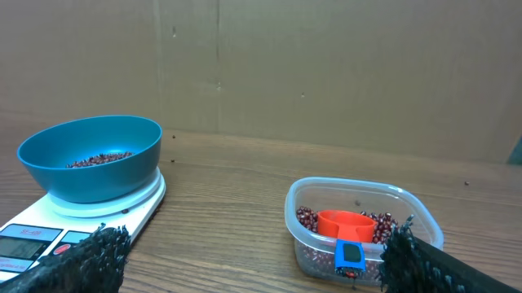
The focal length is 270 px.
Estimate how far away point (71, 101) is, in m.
0.663
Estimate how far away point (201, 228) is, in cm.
35.4
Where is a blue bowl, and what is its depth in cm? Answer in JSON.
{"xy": [86, 137], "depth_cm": 40.8}
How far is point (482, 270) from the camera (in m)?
0.313
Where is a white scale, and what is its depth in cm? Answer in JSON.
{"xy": [57, 222], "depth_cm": 31.7}
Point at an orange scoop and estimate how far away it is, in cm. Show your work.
Position in the image: (343, 225)
Edges: (318, 220), (374, 230)
Span in pixels = √((374 - 318)² + (230 - 220)²) = 57 px
True span ≈ 5.8 cm
Depth = focal length · true span / span in pixels = 270 · 5.8 / 57 = 27.5 cm
